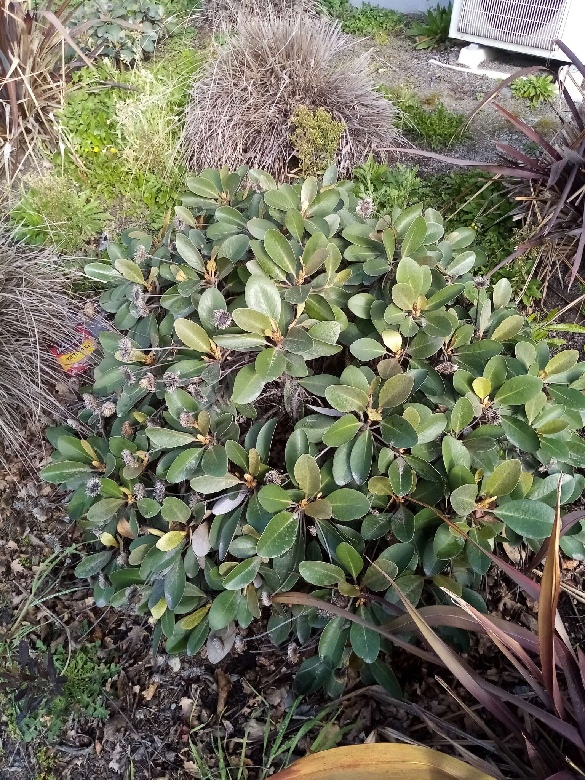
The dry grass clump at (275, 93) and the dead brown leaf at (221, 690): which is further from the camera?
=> the dry grass clump
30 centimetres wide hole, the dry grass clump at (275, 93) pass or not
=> nope
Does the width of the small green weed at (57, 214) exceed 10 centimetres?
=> yep
